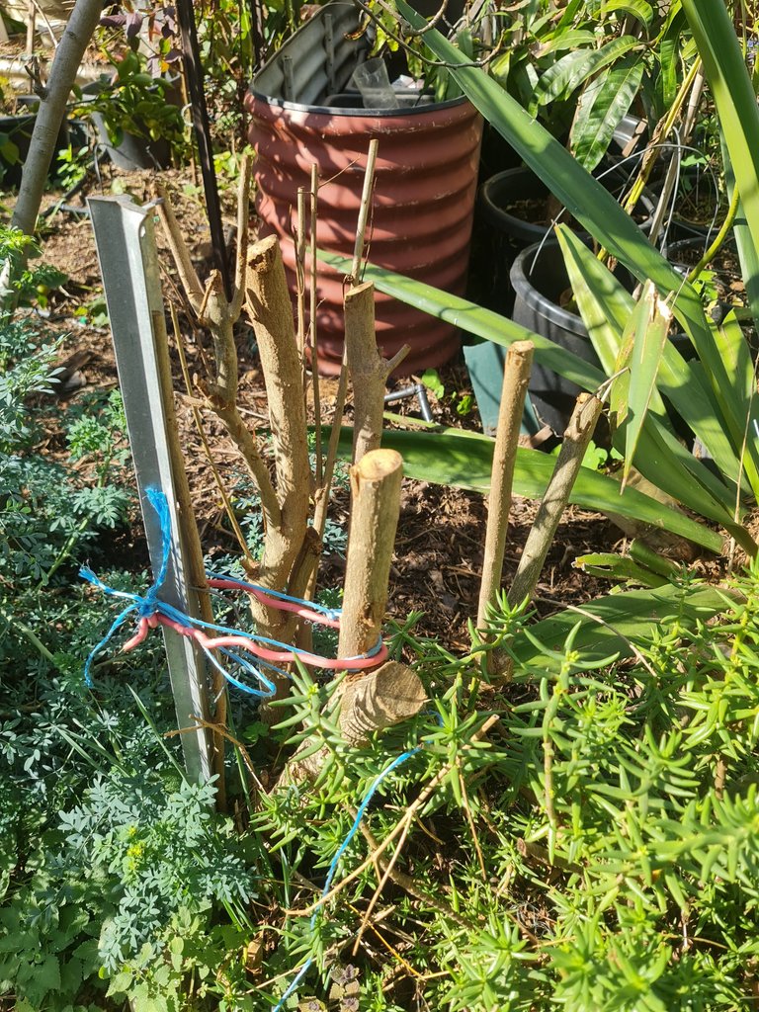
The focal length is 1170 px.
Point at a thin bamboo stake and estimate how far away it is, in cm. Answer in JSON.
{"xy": [345, 373], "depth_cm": 116.9}
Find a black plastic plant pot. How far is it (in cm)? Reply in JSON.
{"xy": [549, 323], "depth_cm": 183.6}
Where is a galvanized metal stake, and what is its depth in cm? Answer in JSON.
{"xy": [152, 435], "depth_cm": 107.9}
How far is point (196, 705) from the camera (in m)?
1.212
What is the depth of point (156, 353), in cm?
102.8
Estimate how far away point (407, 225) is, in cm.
203.1
